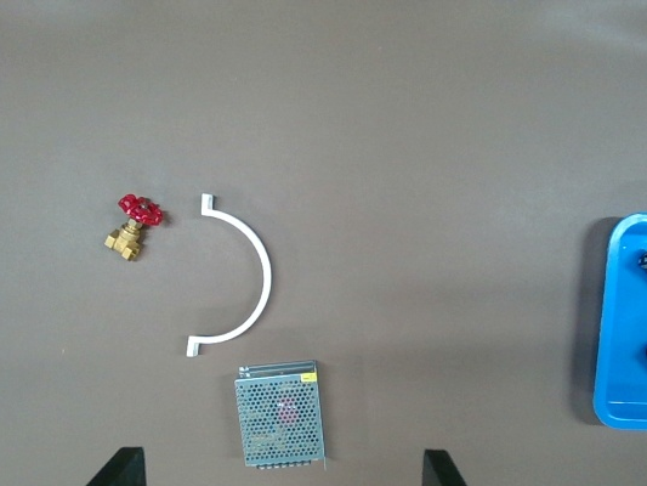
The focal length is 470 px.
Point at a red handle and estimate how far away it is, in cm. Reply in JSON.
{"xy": [141, 209], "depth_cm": 53.8}
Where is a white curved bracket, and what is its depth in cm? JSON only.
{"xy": [208, 201], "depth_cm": 55.7}
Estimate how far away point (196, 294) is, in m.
0.590
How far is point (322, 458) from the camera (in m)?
0.572
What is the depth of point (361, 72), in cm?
56.2
